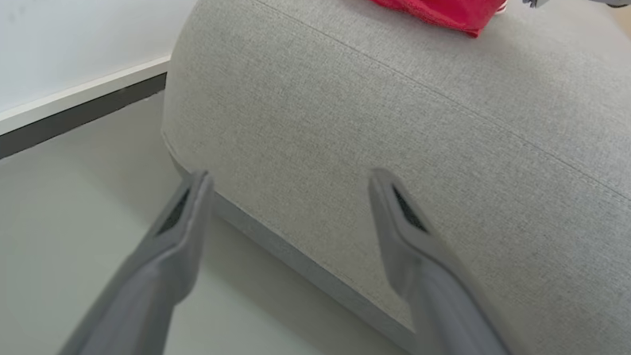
> Between the surface at x=455, y=120 and the seat at x=447, y=109, how far is it?
~0.010 m
> The seat at x=447, y=109 is how far from the camera?
~0.318 m
> Under 0.036 m from the camera, the surface at x=421, y=299? Write 1 for yes and 0 for no.
0
> How far are the surface at x=344, y=110 and the surface at x=125, y=334 from each other?
~0.290 m
> What distance separates the surface at x=97, y=121 from the camera?
~0.615 m
